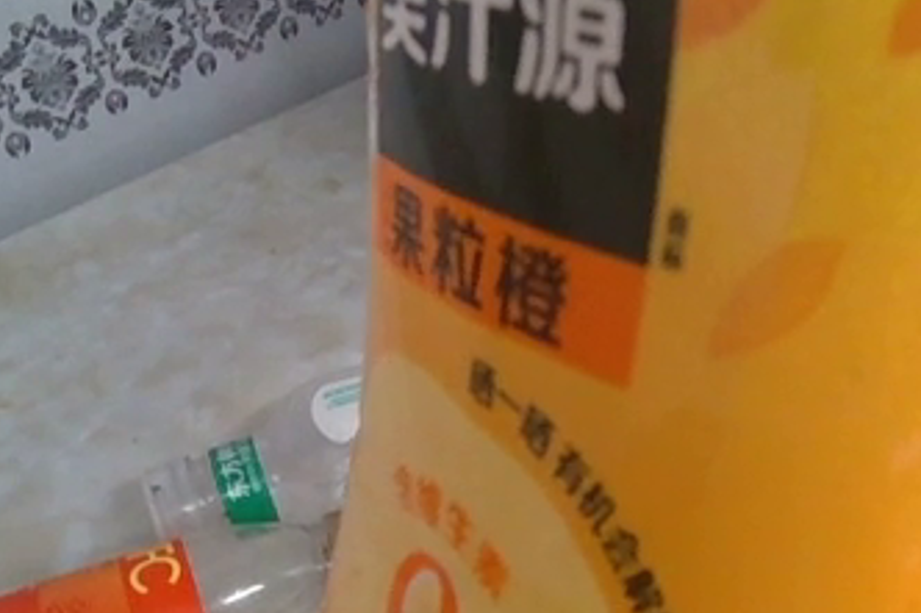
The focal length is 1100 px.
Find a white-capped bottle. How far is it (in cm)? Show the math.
Position in the image: (278, 470)
Opposite edges: (244, 427), (298, 521)
Apparent size = sqrt((298 - 244)^2 + (521 - 427)^2) = 108 px
Physical size ≈ 4.6 cm
Distance = focal length * physical size / apparent size = 1100 * 4.6 / 108 = 46.9 cm
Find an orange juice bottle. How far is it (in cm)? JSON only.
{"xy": [866, 76], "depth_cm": 4.4}
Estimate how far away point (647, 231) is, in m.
0.049
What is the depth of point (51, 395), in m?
0.529
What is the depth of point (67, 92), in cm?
60.2
